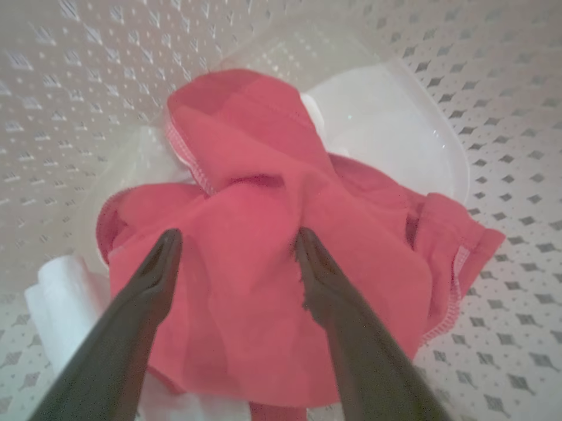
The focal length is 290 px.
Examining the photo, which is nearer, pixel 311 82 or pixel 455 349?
pixel 455 349

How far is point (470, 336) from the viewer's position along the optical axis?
0.487 ft

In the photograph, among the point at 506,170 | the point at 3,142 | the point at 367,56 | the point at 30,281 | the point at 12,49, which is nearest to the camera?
the point at 12,49

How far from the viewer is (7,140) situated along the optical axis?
10.7 centimetres

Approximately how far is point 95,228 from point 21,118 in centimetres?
9.5

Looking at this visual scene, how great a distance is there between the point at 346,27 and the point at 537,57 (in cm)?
10.1

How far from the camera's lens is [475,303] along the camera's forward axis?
0.158 metres

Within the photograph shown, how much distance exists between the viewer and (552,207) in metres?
0.151

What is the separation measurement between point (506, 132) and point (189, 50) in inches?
7.00

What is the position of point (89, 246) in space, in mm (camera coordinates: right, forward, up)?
(-136, 188, -26)

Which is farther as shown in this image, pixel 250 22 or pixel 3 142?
pixel 250 22

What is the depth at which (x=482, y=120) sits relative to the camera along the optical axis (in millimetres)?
168

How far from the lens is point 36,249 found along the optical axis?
0.148 meters

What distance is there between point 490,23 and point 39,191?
0.237 m

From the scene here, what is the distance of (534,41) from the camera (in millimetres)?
124

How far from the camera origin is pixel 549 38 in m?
0.119

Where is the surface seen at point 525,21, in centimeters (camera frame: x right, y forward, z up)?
(10.2, 12.1, 7.9)
